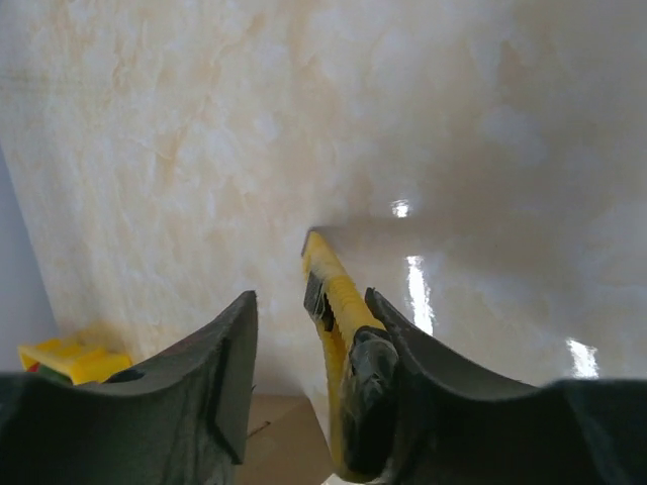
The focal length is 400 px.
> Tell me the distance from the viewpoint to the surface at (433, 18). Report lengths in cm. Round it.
Around 14 centimetres.
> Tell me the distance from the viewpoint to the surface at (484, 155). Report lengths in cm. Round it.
Around 14 centimetres.
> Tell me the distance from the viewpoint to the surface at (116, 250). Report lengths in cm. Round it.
Around 42 centimetres.
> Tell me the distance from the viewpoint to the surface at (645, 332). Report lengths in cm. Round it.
Around 12 centimetres.
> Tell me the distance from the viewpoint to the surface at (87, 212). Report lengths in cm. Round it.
Around 45 centimetres.
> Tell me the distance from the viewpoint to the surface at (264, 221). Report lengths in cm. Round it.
Around 24 centimetres.
